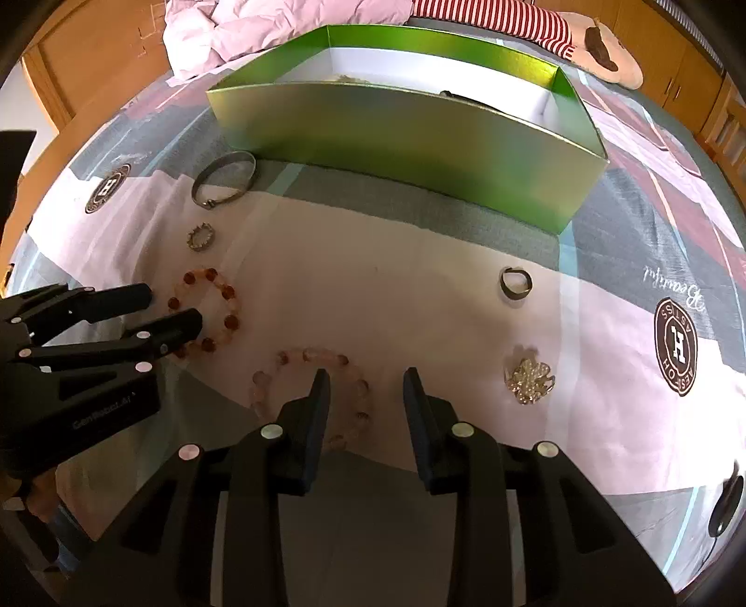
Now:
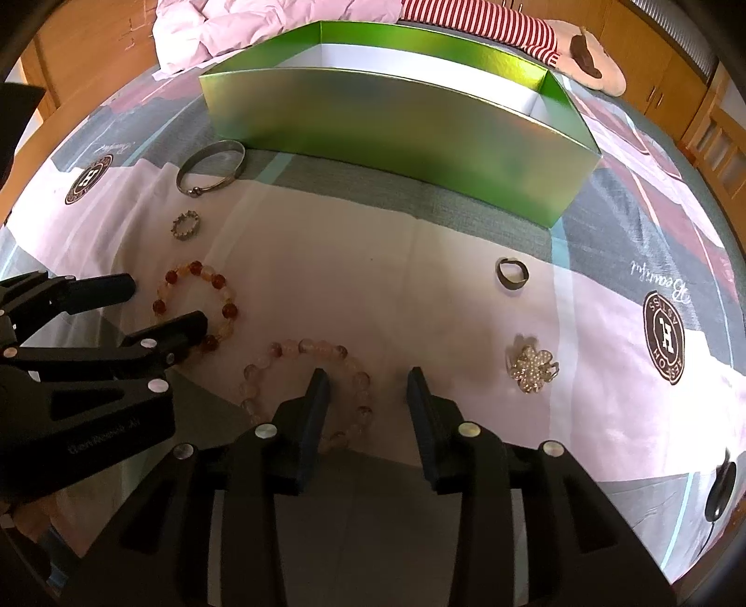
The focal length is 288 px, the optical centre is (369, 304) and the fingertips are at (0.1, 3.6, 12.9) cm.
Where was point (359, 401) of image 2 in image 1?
[357, 407]
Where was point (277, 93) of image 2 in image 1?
[284, 106]
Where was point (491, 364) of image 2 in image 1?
[488, 375]
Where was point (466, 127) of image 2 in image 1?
[473, 137]
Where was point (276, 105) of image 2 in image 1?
[284, 117]
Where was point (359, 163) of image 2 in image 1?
[367, 172]
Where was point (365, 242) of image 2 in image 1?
[370, 253]
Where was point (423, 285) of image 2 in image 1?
[425, 295]
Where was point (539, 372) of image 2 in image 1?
[535, 385]
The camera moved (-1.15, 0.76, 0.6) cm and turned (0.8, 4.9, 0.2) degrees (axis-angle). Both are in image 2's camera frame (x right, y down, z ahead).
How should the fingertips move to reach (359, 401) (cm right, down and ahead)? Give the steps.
Same point in image 1: (357, 407)
Lens distortion: small
Without the rotation = (357, 407) rotated by (-0.8, -4.9, -0.2) degrees = (332, 412)
Disparity in x = 332 - 359 = -27 px
Pixels from centre = 332 - 369 = -37 px
Depth = (focal length * move right - pixels from centre * move ahead) / disparity = (288 * (-1.15) - (-37) * 0.6) / (-27) = (-331.2 - (-22.2)) / (-27) = -309 / (-27) = 11.4 cm
Right of the camera ≈ -0.4 cm
Down from the camera ≈ 4.0 cm
From the fingertips = (right, down, depth) - fingertips = (-0.4, 4.0, 11.4) - (0.1, 3.6, 12.9) = (-0.5, 0.4, -1.5) cm
Between the fingers? yes
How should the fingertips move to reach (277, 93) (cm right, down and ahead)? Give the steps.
Same point in image 1: (284, 106)
Lens distortion: too large to triangulate
Depth ≈ 14.3 cm
Right of the camera ≈ -6.0 cm
Down from the camera ≈ -13.7 cm
From the fingertips = (right, down, depth) - fingertips = (-6.0, -13.7, 14.3) - (0.1, 3.6, 12.9) = (-6.1, -17.3, 1.4) cm
Between the fingers? no
